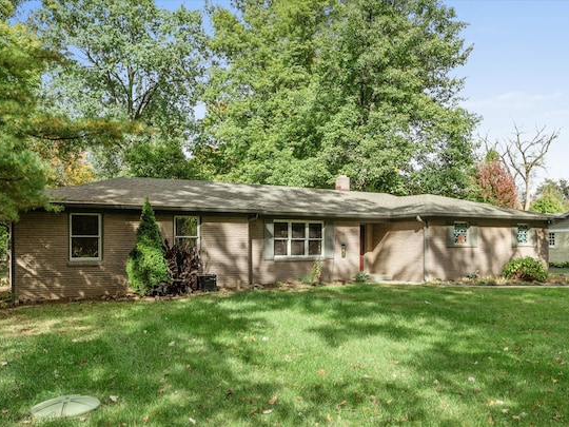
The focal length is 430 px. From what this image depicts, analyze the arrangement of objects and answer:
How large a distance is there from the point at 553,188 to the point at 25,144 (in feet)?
240

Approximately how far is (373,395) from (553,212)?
32.9 meters

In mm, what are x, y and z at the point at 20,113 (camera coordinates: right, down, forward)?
(-5648, -2141, 9020)

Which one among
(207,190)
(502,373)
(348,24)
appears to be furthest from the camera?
(348,24)

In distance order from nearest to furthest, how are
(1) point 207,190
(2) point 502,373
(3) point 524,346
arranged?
(2) point 502,373 → (3) point 524,346 → (1) point 207,190

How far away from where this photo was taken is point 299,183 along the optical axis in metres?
25.1

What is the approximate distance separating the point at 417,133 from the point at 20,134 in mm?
22088

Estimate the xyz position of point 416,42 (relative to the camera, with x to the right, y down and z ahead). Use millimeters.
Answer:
(7971, -10307, 26119)

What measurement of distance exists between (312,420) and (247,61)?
92.7 ft

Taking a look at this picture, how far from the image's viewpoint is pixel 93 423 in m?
4.08

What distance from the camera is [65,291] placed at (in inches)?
495

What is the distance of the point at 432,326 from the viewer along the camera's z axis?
849cm

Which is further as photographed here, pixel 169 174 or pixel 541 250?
pixel 169 174

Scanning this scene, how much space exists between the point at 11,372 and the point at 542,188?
76882 millimetres

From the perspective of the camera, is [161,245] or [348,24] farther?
[348,24]

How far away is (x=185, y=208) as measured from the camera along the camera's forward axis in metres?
13.9

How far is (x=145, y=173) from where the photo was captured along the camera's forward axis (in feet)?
83.7

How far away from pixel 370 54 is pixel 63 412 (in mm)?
24693

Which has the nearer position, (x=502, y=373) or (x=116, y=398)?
(x=116, y=398)

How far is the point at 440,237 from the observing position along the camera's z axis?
17571 mm

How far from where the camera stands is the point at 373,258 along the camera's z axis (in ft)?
63.0

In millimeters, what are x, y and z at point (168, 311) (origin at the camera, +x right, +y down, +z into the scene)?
(-2653, 2230, 9689)

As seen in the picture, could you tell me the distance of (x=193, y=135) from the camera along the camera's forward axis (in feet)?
97.2
